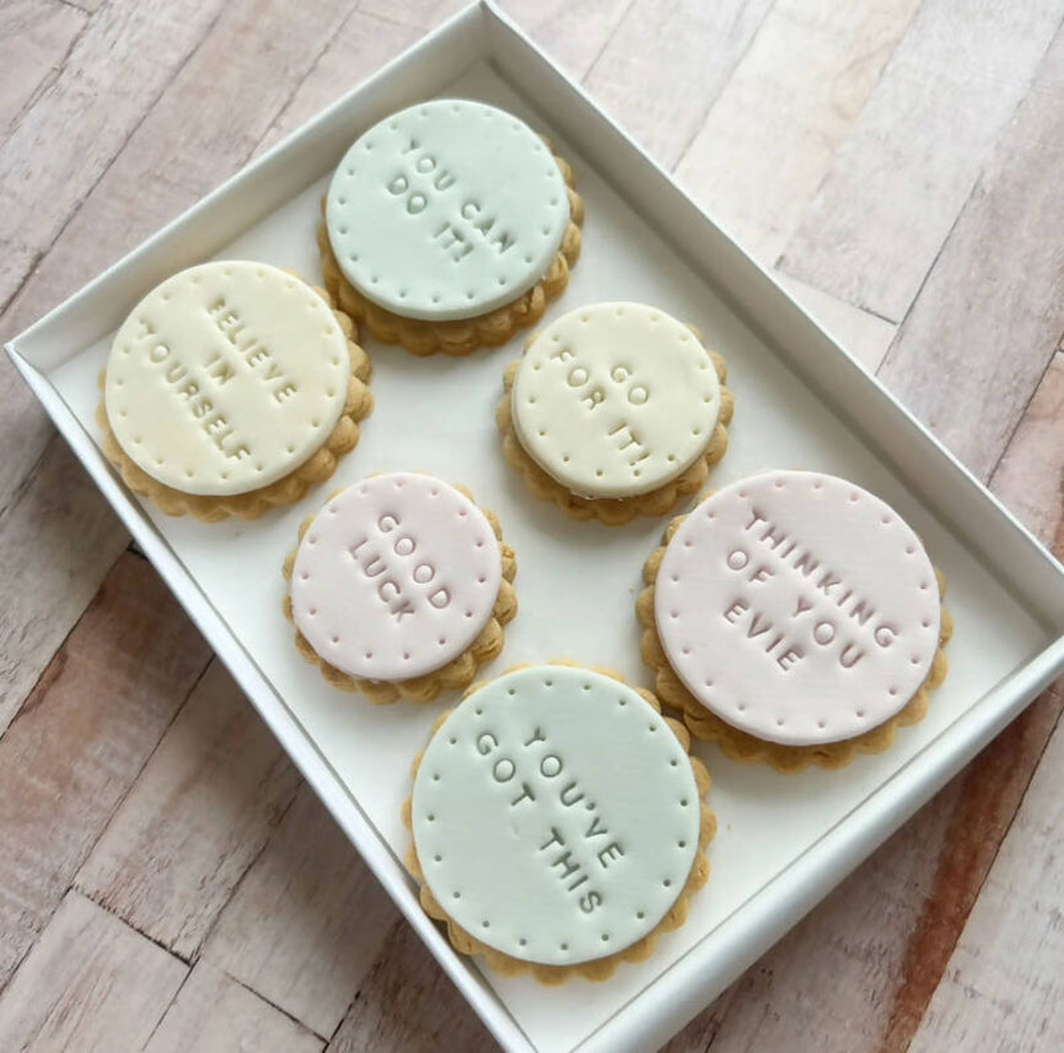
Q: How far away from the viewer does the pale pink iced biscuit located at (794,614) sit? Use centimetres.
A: 40.3 centimetres.
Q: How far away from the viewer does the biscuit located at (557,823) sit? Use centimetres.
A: 39.6 centimetres.
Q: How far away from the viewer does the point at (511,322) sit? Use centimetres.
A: 43.6 centimetres.
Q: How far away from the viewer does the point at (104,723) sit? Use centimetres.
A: 43.9 centimetres.
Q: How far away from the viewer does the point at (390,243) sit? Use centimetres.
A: 43.6 centimetres.
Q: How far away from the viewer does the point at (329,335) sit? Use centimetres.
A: 43.0 centimetres.
